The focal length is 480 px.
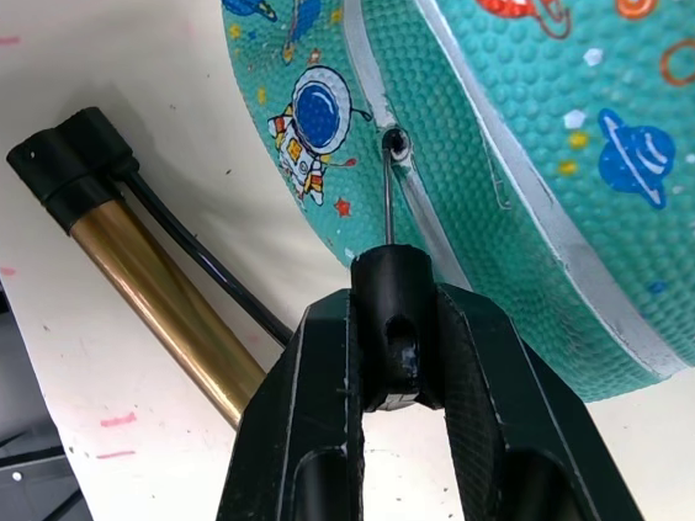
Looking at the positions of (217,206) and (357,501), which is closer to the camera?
(357,501)

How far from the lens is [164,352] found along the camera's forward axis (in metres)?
0.248

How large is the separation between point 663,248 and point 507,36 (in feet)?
0.140

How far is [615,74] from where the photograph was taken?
7.3 centimetres

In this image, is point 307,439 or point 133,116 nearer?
point 307,439

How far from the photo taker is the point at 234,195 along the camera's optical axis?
0.760ft

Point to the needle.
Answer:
[386,201]

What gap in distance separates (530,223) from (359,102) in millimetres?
51

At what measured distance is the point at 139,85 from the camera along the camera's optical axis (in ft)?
0.737

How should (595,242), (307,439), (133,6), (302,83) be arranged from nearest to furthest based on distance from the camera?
(307,439) < (595,242) < (302,83) < (133,6)

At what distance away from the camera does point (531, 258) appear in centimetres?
9.8

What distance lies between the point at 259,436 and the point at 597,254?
63 millimetres

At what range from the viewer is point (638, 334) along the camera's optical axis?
0.090m

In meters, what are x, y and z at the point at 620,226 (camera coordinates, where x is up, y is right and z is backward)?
(0.006, 0.045, -0.080)

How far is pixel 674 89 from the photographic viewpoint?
0.071 meters

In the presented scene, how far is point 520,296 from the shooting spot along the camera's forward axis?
10.9 centimetres

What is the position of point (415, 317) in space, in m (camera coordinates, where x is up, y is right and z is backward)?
(-0.010, 0.012, -0.088)

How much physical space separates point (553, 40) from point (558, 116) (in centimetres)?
1.1
